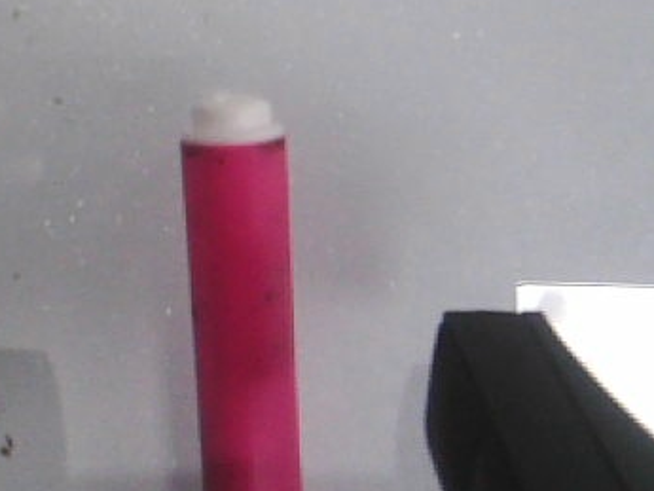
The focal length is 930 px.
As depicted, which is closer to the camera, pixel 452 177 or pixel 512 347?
pixel 512 347

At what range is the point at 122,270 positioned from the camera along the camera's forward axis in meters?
0.147

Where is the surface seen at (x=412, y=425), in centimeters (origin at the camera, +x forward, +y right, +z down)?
(15.8, 1.3, 2.9)

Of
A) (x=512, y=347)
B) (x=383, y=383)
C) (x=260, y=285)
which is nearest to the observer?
(x=512, y=347)

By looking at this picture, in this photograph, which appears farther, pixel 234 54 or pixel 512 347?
pixel 234 54

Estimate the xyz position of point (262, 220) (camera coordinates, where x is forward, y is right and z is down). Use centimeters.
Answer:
(13.4, -0.9, -0.4)

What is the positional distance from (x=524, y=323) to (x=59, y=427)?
3.11 inches

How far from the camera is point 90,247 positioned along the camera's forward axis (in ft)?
0.478

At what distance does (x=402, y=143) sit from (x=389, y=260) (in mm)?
19

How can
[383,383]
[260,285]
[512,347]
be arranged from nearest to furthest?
[512,347], [260,285], [383,383]

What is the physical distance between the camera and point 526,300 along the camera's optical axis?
0.512 ft

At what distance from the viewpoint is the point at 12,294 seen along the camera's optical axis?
0.478 feet

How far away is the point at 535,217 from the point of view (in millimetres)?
153

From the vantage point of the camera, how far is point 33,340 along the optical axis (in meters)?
0.147

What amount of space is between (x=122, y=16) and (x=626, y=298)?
0.092m

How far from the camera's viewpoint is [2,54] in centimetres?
13.8

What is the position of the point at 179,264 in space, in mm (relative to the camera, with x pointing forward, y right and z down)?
(148, -24, 3)

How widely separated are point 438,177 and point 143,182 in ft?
0.154

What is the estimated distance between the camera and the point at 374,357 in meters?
0.155

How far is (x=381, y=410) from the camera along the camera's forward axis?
15.7 cm

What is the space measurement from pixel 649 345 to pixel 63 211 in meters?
0.096

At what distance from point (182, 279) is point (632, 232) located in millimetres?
72
